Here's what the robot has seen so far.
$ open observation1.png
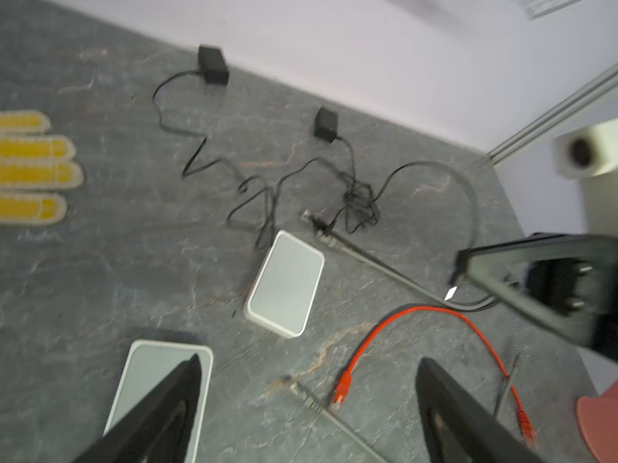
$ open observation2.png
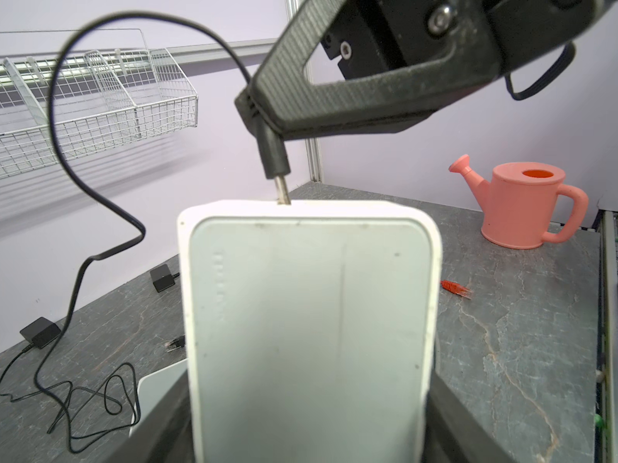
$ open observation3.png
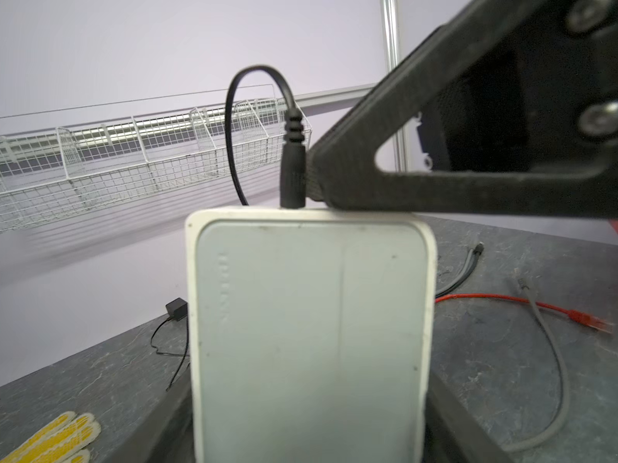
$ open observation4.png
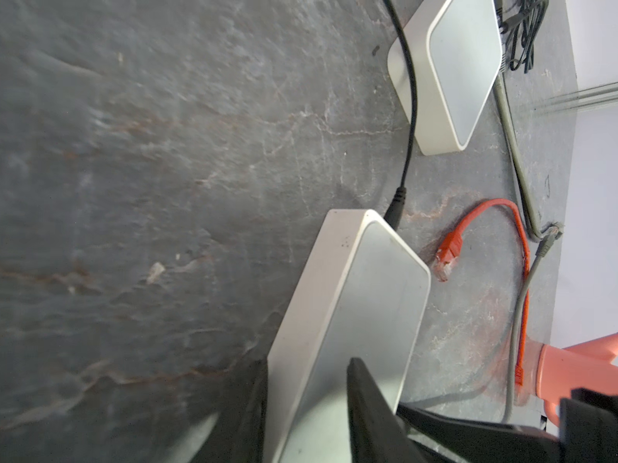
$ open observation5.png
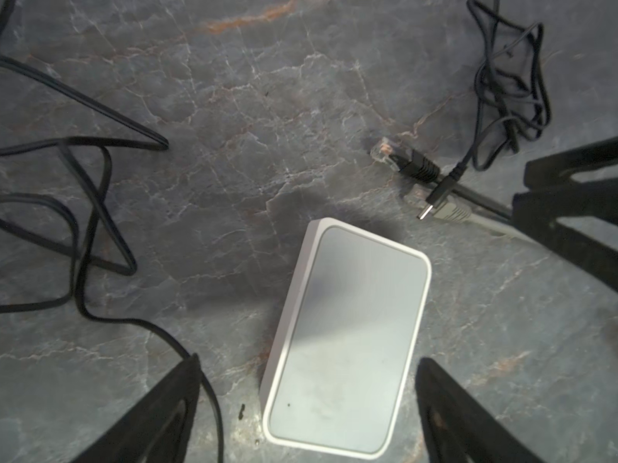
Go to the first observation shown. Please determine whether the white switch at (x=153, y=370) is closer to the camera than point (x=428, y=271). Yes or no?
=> Yes
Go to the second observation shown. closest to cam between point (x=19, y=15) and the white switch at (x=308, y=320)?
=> The white switch at (x=308, y=320)
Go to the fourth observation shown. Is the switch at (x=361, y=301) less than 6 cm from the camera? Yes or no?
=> No
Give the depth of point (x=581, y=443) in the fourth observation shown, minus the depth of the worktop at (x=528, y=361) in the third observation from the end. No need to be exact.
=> -22 cm
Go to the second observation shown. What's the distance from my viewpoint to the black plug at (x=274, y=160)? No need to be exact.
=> Around 8 cm
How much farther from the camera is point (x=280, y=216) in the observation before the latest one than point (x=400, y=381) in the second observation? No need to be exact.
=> 3 cm
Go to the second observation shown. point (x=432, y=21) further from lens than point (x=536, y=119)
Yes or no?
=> No
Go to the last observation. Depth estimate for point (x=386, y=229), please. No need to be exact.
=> Around 16 cm
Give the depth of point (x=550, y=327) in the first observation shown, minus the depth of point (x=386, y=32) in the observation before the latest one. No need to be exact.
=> 3 cm
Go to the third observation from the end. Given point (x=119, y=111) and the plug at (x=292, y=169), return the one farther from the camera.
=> Point (x=119, y=111)
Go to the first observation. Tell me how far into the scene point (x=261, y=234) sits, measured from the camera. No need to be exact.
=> Around 34 cm
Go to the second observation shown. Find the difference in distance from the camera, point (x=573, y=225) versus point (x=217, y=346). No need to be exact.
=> Around 35 cm
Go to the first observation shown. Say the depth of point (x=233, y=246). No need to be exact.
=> Around 32 cm
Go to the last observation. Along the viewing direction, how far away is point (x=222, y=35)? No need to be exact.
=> Around 14 cm
